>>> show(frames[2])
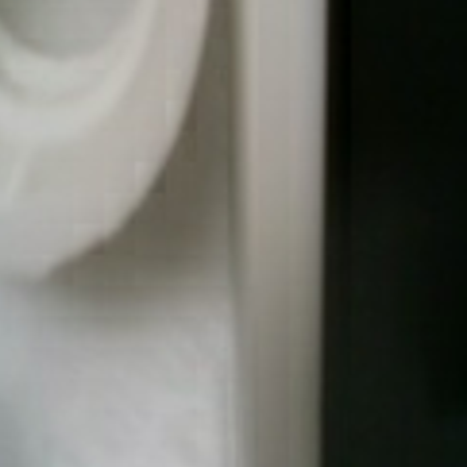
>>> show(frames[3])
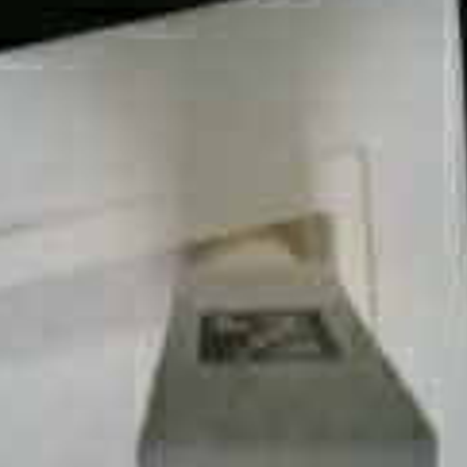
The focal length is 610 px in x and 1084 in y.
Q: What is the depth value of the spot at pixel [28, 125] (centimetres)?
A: 12.4 cm.
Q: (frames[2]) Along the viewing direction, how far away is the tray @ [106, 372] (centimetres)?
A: 7.9 cm.
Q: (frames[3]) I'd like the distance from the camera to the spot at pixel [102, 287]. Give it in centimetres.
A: 15.3 cm.
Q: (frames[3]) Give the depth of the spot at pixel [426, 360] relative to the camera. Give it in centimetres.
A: 12.8 cm.
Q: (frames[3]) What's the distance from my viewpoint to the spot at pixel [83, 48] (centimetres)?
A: 12.3 cm.
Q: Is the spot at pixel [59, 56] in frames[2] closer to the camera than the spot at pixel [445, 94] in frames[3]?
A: Yes.
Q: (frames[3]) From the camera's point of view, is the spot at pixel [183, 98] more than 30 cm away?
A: No.
